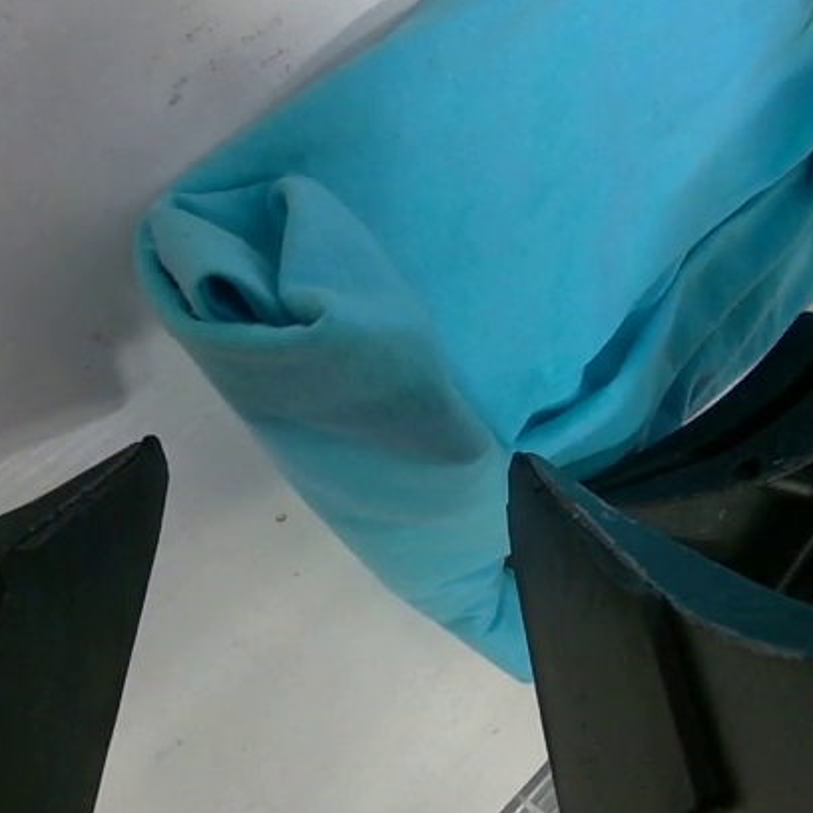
| gripper tip distance to the teal cloth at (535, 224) (inches) | 3.8 |
